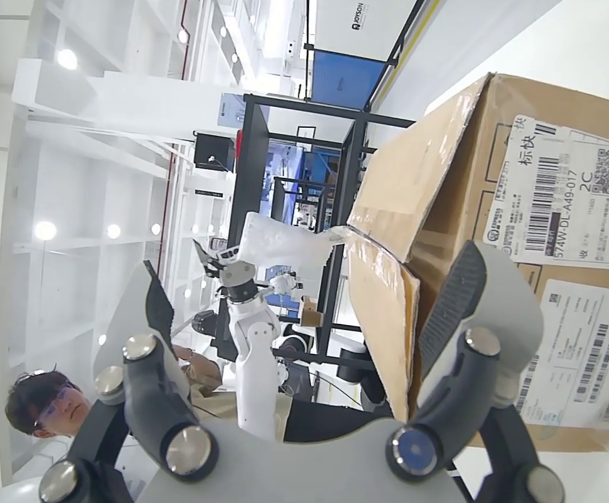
Q1. I'm trying to figure out if point (x=133, y=359) or point (x=527, y=94) is closer to the camera. Which?
A1. point (x=133, y=359)

Q2. Estimate, in the real 3D scene, the distance from point (x=480, y=95) to point (x=538, y=433). Give it in mm. Digits only.
A2. 227

Q3. Farther one, point (x=564, y=176) or point (x=594, y=54)?
A3. point (x=594, y=54)

Q4. Point (x=133, y=359) to point (x=564, y=176), how far (mm)? Digits only.
A4. 229

Q5. Can you tell how far point (x=544, y=407) is from the camera (mm)? Digits only.
A5. 199

